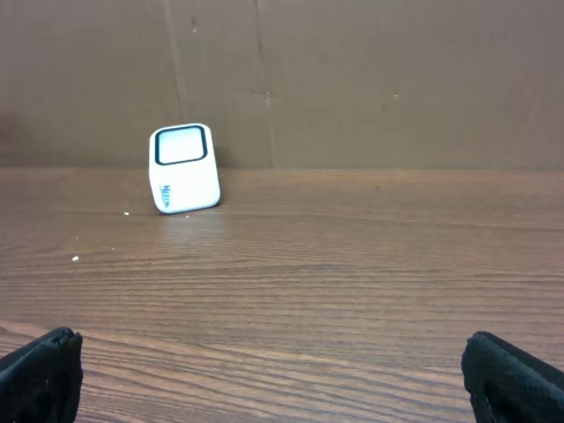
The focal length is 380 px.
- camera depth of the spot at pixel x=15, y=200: 61cm
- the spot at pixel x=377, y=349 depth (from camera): 30cm
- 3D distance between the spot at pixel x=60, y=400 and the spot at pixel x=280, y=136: 56cm
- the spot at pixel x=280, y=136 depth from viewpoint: 62cm
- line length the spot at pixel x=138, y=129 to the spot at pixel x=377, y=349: 55cm
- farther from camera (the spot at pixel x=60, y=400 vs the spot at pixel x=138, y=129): the spot at pixel x=138, y=129
